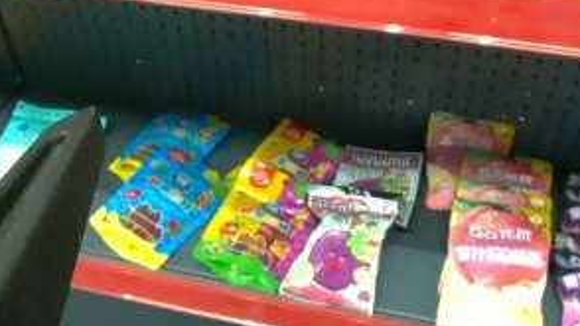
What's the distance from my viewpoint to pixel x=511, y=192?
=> 77.6cm
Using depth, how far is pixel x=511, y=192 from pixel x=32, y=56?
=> 70.5cm
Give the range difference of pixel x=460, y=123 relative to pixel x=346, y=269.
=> 13.5cm
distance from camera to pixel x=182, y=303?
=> 74.5cm
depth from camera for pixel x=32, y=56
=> 96.8cm
